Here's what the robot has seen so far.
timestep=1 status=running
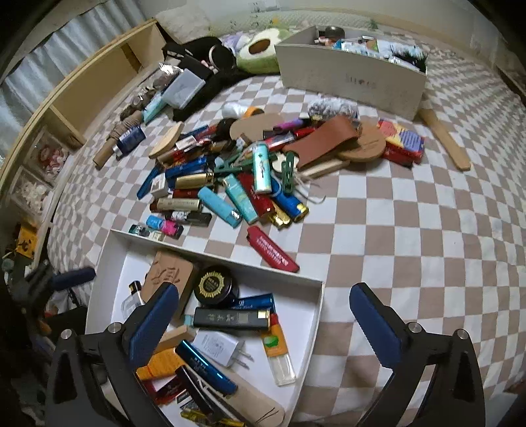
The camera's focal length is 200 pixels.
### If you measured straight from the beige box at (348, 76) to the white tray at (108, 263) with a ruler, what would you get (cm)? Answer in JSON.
{"answer_cm": 53.3}

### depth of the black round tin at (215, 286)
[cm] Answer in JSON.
{"answer_cm": 20.2}

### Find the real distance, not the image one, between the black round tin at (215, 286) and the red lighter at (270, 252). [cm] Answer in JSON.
{"answer_cm": 7.2}

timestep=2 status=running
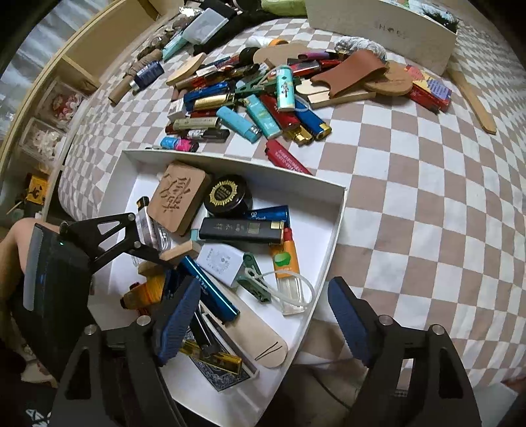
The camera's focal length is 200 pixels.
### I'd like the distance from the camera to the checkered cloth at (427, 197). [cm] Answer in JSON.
{"answer_cm": 16.5}

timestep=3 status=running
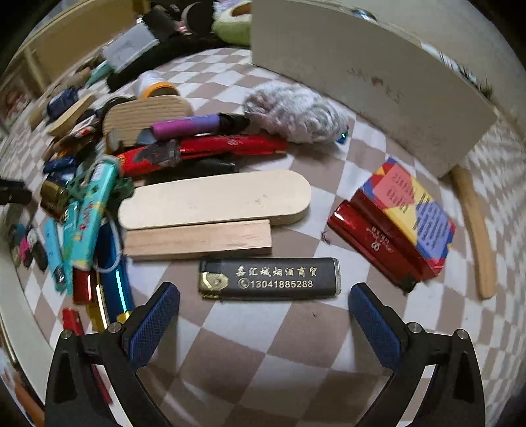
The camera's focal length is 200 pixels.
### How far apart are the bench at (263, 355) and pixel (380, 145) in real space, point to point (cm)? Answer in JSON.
{"answer_cm": 20.5}

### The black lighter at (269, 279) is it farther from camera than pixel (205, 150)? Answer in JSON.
{"answer": false}

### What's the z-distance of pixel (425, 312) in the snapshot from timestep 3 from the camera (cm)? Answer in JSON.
{"answer_cm": 10.2}

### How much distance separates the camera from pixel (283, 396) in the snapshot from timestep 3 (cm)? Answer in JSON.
{"answer_cm": 8.4}

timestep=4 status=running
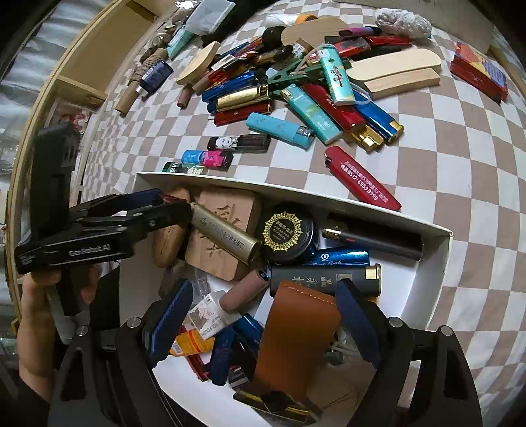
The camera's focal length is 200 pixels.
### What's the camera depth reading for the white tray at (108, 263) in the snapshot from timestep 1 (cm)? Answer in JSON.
{"answer_cm": 24.8}

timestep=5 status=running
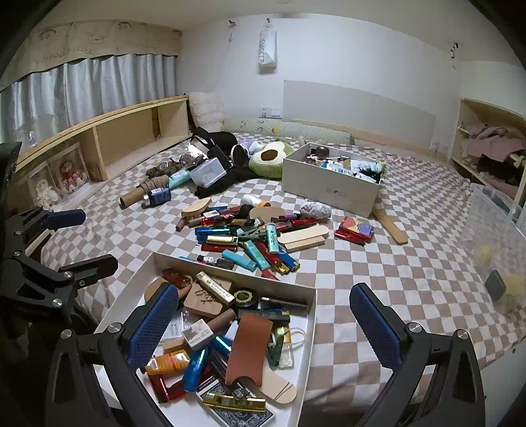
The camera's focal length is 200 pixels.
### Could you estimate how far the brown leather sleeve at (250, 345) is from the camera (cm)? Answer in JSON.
{"answer_cm": 23.0}

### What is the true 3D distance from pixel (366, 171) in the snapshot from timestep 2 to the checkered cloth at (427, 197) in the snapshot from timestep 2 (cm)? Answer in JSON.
{"answer_cm": 7.8}

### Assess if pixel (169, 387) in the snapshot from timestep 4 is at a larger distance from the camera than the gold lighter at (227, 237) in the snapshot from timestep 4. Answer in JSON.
{"answer": true}

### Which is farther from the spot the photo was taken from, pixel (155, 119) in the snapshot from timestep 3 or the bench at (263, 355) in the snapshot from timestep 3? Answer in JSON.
{"answer": "pixel (155, 119) in the snapshot from timestep 3"}

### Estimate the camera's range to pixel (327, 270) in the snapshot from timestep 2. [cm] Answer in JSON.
{"answer_cm": 13.9}

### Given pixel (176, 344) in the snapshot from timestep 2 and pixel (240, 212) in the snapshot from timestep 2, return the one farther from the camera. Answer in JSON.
{"answer": "pixel (240, 212) in the snapshot from timestep 2"}

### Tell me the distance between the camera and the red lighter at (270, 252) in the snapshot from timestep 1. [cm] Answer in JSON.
{"answer_cm": 22.7}

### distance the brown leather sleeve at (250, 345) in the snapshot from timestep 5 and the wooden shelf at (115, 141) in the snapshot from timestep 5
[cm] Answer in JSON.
{"answer_cm": 119.2}

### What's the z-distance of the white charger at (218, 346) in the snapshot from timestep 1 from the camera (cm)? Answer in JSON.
{"answer_cm": 17.7}

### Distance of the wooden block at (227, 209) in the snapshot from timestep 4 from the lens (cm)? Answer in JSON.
{"answer_cm": 16.3}

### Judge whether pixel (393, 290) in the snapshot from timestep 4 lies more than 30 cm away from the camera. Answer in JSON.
{"answer": false}

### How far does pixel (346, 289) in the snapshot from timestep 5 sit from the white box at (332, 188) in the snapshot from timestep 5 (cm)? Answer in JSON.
{"answer_cm": 32.4}

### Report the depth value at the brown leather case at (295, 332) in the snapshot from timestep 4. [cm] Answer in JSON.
{"answer_cm": 11.6}

